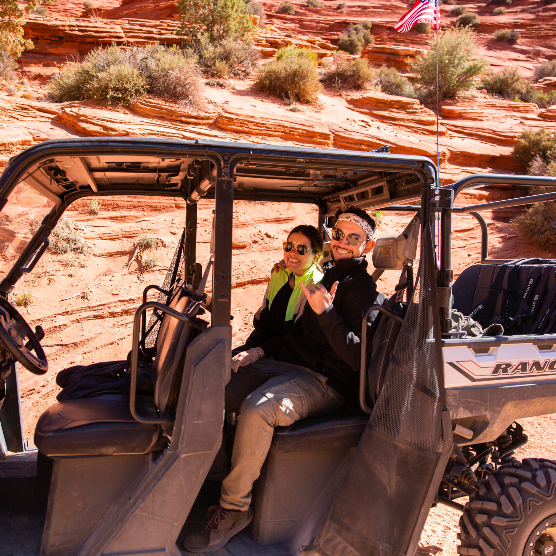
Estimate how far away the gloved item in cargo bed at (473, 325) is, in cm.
249.8
